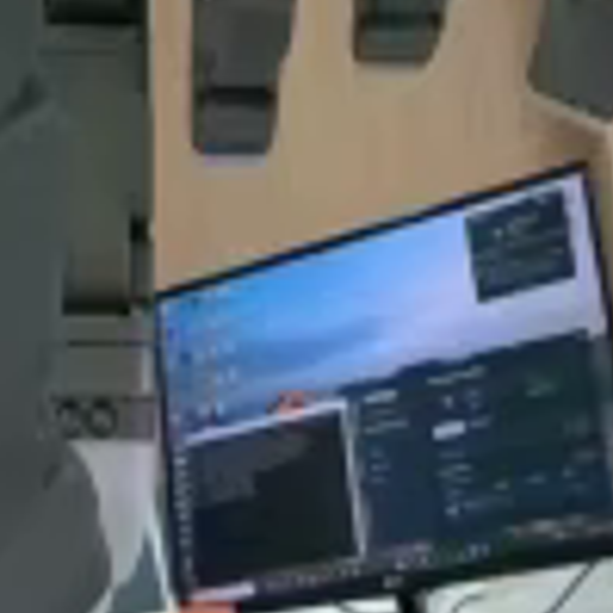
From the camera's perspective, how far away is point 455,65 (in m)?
2.530

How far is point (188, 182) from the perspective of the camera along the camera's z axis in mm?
2608

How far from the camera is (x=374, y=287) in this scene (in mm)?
994

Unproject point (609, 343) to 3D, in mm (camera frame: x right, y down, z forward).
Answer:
(312, 30, 911)

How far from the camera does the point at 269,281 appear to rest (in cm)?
103.4

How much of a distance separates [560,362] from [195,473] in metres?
0.432

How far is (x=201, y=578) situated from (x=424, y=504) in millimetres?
277

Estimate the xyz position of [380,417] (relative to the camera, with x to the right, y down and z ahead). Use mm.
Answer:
(82, 96, 972)

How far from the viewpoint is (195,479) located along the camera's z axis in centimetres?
103.1

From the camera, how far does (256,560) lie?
3.264 feet

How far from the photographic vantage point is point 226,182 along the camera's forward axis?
8.510 ft

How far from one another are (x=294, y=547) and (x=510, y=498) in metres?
0.246

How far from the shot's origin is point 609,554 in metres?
0.885

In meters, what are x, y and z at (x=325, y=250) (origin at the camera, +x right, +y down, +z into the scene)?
(0.020, -0.049, 1.017)

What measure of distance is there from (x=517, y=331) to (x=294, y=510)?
29.2 cm

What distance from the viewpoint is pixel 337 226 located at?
100.65 inches
